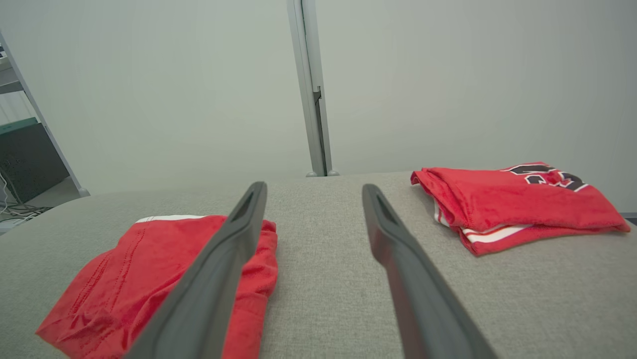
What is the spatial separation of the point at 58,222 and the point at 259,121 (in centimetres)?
50.6

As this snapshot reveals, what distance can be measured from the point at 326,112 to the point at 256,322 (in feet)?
1.975

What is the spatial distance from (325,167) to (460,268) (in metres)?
0.592

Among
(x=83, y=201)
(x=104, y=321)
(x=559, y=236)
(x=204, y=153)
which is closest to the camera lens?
(x=104, y=321)

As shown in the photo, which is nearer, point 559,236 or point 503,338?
point 503,338

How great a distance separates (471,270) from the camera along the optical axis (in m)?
0.230

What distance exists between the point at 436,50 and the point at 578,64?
0.346 metres

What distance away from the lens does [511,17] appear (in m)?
0.539

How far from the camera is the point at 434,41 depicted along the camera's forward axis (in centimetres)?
58.6

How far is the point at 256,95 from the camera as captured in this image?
2.326ft

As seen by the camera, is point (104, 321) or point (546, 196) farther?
point (546, 196)

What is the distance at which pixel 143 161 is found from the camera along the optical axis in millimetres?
874

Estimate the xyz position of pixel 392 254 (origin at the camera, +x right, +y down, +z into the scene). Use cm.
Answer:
(2.3, 2.3, 7.4)

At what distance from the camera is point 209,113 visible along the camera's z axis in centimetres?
75.4

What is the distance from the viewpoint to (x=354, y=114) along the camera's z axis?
27.36 inches

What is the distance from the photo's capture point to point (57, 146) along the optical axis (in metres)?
0.896

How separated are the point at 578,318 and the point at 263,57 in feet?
2.423

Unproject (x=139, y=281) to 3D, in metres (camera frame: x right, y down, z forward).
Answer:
(-0.148, 0.087, 0.198)

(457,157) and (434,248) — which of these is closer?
(434,248)

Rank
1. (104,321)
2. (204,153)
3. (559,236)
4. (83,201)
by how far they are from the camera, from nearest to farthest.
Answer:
1. (104,321)
2. (559,236)
3. (83,201)
4. (204,153)

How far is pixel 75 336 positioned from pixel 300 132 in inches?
25.36

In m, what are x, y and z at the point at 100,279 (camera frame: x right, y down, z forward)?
(-0.184, 0.088, 0.200)

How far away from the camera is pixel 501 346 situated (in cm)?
17.1
